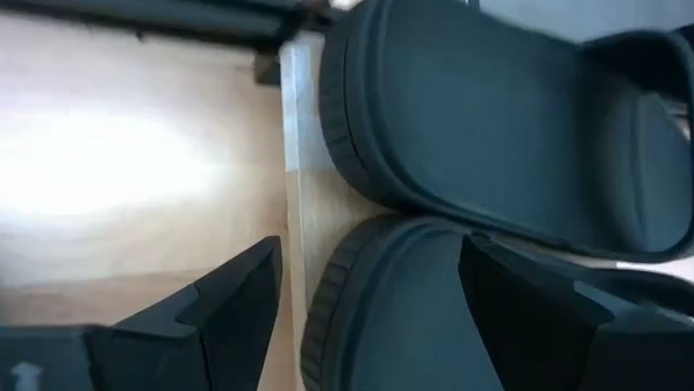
From the hand camera's perspective, the black slide seen at (499, 127) is offset from the gripper centerline by 3.0 centimeters up.
The black slide seen at (499, 127) lies ahead of the gripper tips, along the gripper axis, by 3.1 centimeters.
Relative to the jaws, the side-to-side position of the black slide seen at (499, 127) is 4.6 centimeters to the right.
